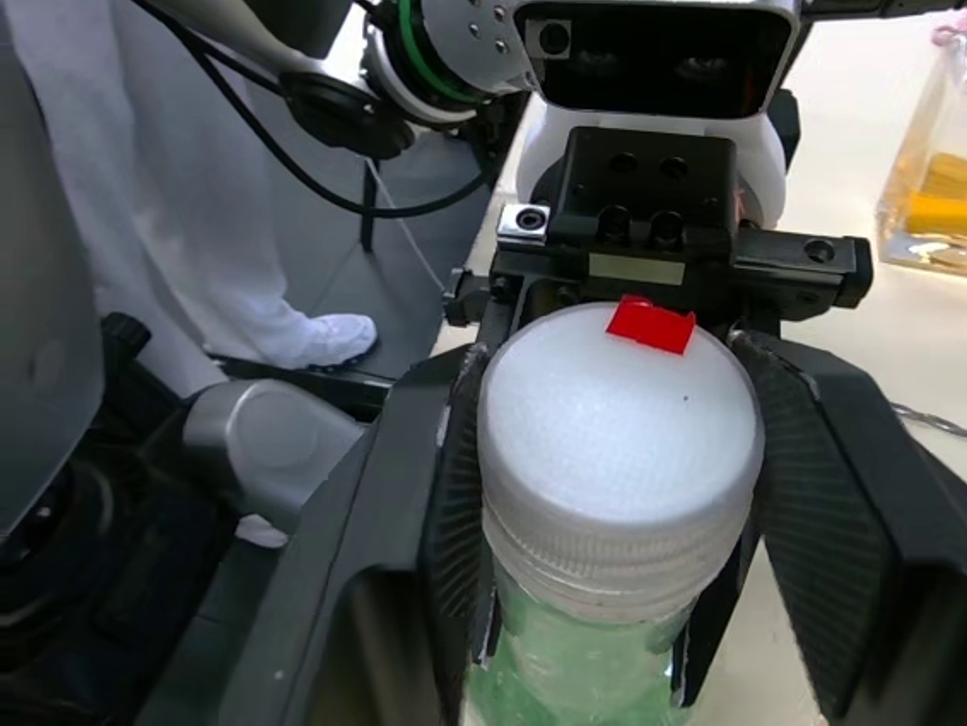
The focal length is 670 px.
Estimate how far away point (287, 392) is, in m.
0.449
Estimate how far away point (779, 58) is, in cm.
10.0
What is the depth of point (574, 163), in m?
0.131
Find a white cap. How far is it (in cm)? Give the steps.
Position in the image: (621, 448)
Endpoints: (478, 429), (748, 502)
Size in pixels = √((748 − 478)² + (502 − 429)²) = 280 px
Actual size ≈ 3.5 cm
Distance from the camera = focal length × actual size ÷ size in pixels = 670 × 3.5 ÷ 280 = 8.4 cm
